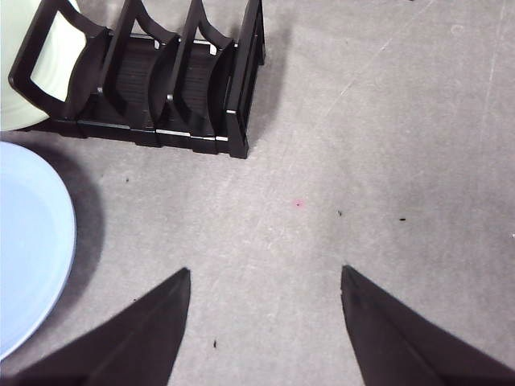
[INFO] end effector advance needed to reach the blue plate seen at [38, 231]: 17.8 cm
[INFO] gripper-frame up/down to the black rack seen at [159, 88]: up: 4.1 cm
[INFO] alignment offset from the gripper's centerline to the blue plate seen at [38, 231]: left: 19.6 cm, down: 7.4 cm
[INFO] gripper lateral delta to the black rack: left: 9.3 cm
